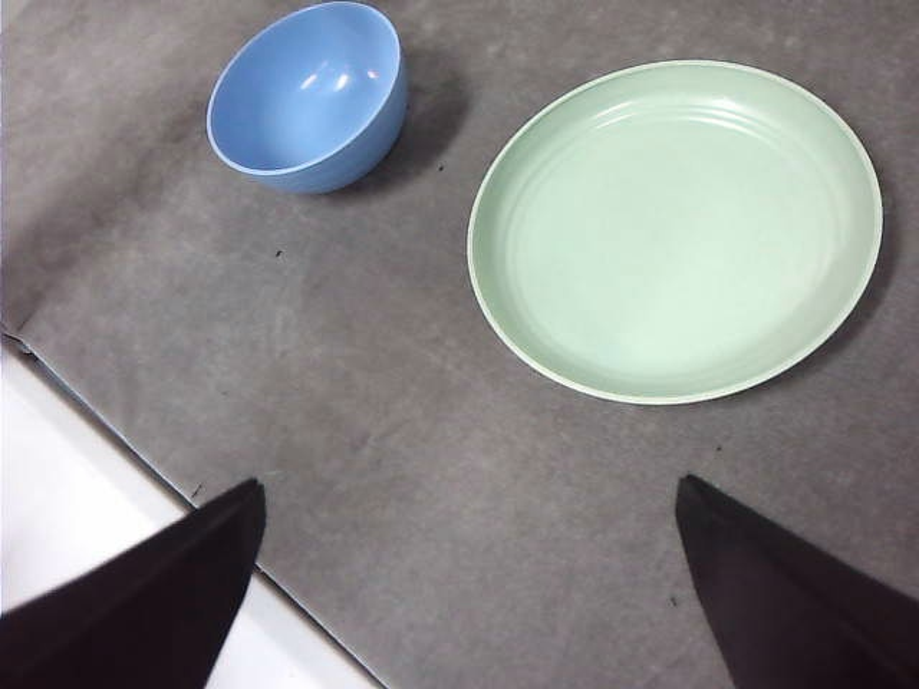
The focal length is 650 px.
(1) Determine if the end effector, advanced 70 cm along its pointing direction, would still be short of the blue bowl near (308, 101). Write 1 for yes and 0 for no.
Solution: 0
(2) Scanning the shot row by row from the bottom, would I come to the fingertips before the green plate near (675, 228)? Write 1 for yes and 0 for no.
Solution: 1
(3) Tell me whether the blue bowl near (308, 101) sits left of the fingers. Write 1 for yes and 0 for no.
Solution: 1
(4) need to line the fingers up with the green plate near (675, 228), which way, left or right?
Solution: right
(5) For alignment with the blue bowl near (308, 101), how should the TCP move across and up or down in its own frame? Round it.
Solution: left by 12 cm, up by 7 cm
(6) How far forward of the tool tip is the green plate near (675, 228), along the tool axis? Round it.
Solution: 24 cm
